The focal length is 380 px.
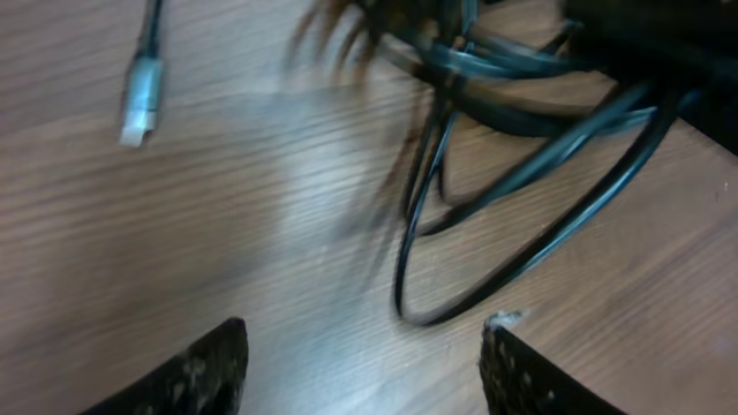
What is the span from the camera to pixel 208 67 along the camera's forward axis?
15.6cm

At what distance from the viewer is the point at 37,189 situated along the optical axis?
0.470 ft

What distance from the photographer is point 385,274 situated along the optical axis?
190mm

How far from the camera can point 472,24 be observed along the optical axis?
190 mm

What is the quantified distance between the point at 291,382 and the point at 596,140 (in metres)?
0.218

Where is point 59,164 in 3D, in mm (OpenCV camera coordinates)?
(-121, -17, 144)

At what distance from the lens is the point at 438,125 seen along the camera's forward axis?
190mm

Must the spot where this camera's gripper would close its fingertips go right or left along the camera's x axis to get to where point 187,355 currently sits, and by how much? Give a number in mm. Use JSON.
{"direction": "left", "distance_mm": 34}

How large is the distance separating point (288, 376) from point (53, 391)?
0.095 metres

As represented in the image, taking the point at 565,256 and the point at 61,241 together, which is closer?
the point at 61,241

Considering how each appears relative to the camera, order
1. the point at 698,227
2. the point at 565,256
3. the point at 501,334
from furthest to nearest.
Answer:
1. the point at 698,227
2. the point at 565,256
3. the point at 501,334

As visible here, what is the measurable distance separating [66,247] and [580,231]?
0.854ft

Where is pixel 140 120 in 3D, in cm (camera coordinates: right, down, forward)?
(-9.2, -3.5, 14.9)

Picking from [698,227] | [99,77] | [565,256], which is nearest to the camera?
[99,77]

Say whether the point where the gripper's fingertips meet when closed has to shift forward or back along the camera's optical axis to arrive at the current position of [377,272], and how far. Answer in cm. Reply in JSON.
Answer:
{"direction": "forward", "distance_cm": 9.4}

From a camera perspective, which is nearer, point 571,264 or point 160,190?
point 160,190

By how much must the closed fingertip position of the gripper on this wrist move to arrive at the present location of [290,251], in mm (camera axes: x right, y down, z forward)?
(-36, -13, 80)

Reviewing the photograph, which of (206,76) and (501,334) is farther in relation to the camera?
(206,76)

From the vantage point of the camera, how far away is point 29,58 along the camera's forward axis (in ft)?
0.453

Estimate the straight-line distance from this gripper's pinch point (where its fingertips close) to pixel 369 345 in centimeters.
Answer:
10.3

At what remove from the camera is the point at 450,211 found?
197 mm

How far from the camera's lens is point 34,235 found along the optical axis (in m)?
0.145

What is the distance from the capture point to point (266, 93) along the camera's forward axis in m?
0.164

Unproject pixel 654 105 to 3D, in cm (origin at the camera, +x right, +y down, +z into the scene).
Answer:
(8.2, -3.0, 10.8)

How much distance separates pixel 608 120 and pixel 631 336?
20.5cm

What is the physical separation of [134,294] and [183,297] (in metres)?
0.019
